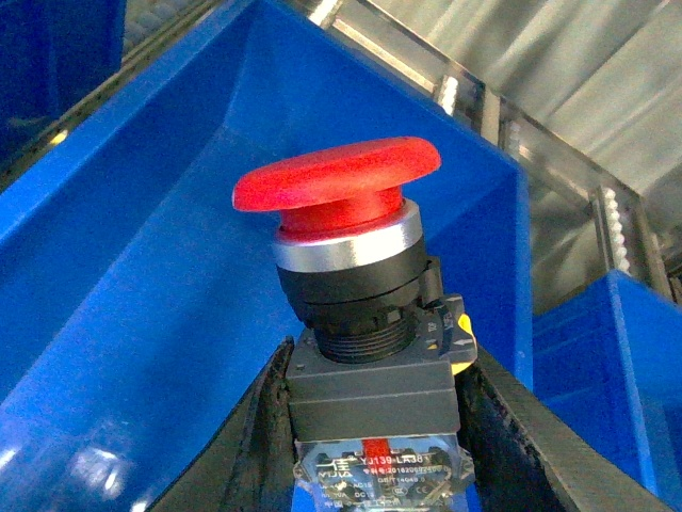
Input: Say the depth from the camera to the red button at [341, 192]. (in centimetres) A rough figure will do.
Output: 7 centimetres
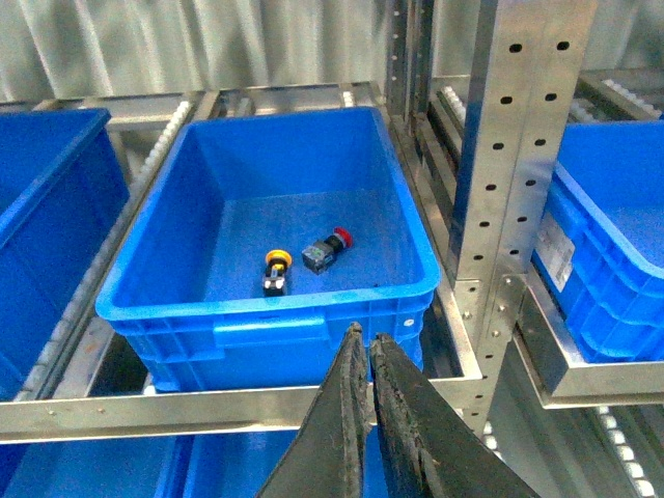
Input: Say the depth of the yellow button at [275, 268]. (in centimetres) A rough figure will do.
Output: 61 centimetres
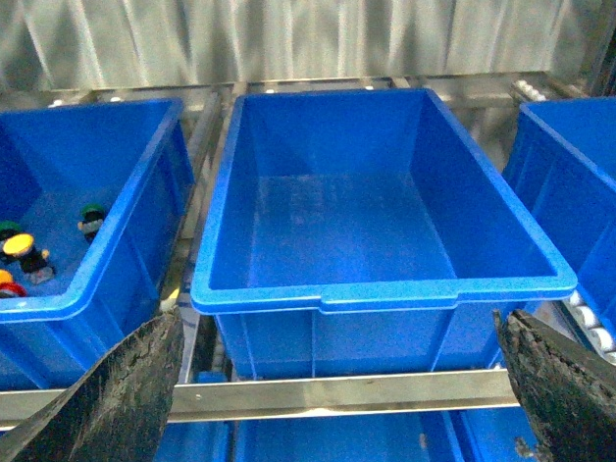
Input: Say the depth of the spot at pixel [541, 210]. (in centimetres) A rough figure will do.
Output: 62 centimetres
